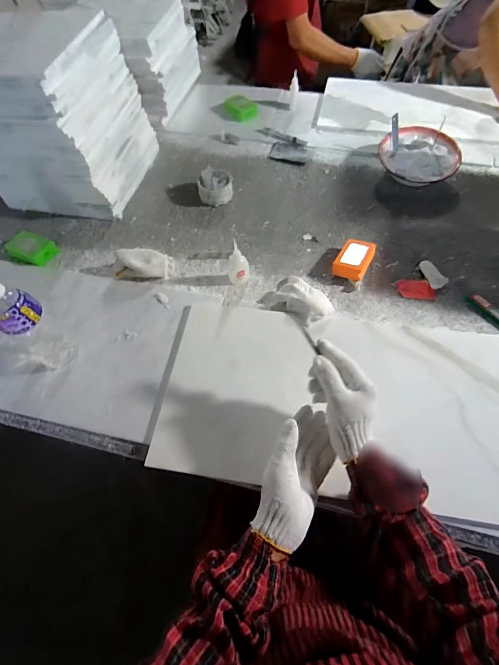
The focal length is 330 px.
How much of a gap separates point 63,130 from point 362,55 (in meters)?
1.106

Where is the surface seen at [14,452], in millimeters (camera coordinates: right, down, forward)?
(-999, 508, 1409)

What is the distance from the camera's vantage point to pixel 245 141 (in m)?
0.950

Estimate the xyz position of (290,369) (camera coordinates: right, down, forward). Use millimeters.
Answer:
(68, 62, 559)

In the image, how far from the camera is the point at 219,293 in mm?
679

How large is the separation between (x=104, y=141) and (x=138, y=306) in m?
0.403

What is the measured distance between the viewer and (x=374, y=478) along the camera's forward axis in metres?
0.382

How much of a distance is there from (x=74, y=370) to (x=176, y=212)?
1.474 ft

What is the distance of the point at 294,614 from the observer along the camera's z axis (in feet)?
1.615

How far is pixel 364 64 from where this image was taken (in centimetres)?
118.9

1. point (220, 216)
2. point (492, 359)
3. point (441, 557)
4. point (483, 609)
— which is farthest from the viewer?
point (220, 216)

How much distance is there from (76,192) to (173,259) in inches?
11.05

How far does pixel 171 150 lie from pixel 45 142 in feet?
1.201

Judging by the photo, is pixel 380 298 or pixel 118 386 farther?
pixel 380 298

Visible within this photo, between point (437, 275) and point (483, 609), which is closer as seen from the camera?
point (483, 609)

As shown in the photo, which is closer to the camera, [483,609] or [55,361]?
[483,609]

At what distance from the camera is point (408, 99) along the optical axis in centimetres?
103.0

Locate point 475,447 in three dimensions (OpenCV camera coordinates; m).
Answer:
(0.339, 0.172, 0.497)

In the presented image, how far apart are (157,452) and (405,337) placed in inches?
18.07

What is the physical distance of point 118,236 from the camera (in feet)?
2.556

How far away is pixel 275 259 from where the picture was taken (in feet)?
2.374

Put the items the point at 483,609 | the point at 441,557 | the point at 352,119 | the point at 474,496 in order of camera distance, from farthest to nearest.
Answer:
1. the point at 352,119
2. the point at 474,496
3. the point at 441,557
4. the point at 483,609

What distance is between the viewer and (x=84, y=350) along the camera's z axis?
0.609m
